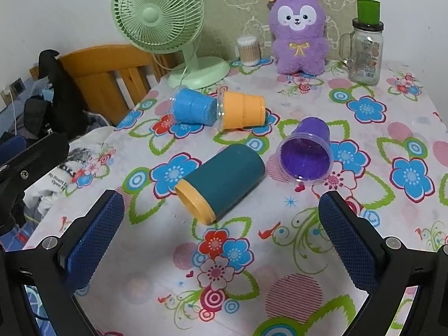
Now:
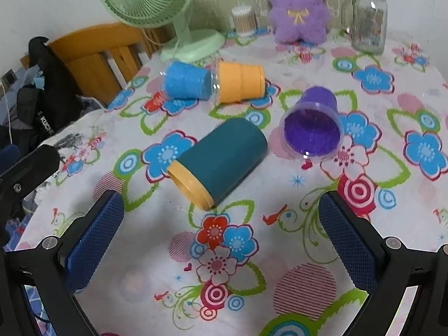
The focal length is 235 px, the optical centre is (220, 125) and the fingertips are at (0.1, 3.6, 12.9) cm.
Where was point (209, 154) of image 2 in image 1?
[213, 175]
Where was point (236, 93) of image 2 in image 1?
[239, 120]
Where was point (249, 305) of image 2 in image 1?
[244, 308]
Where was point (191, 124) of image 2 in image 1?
[196, 147]
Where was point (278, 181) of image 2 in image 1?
[273, 201]
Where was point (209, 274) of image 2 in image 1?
[209, 280]
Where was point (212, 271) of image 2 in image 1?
[211, 277]
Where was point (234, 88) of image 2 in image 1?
[237, 116]
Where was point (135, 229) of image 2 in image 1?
[141, 239]
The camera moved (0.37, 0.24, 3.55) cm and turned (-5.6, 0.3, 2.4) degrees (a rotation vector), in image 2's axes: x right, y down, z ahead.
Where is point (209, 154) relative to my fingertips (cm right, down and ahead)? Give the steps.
Match in image 1: (213, 175)
Lens distortion: small
Without the rotation = (213, 175) rotated by (5.6, -0.3, -2.4) degrees = (213, 152)
Parallax in x = 213 - 209 = 4 px, too small to triangulate
Estimated depth ≈ 24.7 cm
Right of the camera = (x - centre x) * depth / focal length = (209 - 220) * 24.7 / 235 = -1.2 cm
Down from the camera = (y - centre y) * depth / focal length = (154 - 125) * 24.7 / 235 = 3.0 cm
From the fingertips = (right, down, depth) - fingertips = (-1.2, 3.0, 24.7) - (0.1, 3.6, 12.9) = (-1.3, -0.6, 11.8) cm
If I closed now, would that point be between the fingertips? no
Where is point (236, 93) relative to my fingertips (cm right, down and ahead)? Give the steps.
Match in image 1: (239, 120)
Lens distortion: small
Without the rotation = (239, 120) rotated by (5.6, -0.3, -2.4) degrees = (237, 96)
Parallax in y = 96 - 93 = 3 px, too small to triangulate
Estimated depth ≈ 35.5 cm
Right of the camera = (x - centre x) * depth / focal length = (236 - 220) * 35.5 / 235 = 2.4 cm
Down from the camera = (y - centre y) * depth / focal length = (93 - 125) * 35.5 / 235 = -4.8 cm
From the fingertips = (right, down, depth) - fingertips = (2.4, -4.8, 35.5) - (0.1, 3.6, 12.9) = (2.3, -8.4, 22.6) cm
If I closed now, would that point be between the fingertips? no
